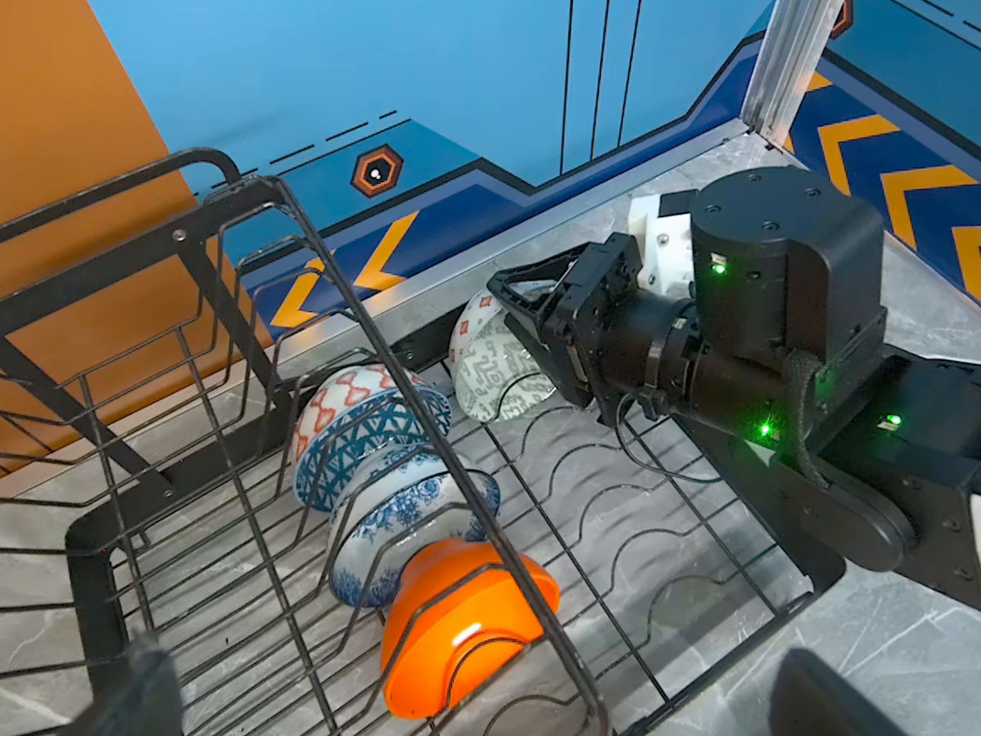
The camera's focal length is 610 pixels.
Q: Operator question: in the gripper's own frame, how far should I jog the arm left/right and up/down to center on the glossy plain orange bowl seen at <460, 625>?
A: 0.7cm to the left, 19.0cm down.
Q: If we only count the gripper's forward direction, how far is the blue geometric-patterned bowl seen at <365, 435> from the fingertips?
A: Roughly 24.9cm.
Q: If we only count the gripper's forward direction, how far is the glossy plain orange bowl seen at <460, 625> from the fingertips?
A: Roughly 16.9cm.
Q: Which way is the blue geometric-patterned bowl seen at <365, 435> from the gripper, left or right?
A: Left.
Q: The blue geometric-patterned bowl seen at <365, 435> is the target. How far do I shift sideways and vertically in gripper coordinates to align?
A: 6.6cm to the left, 13.0cm down.
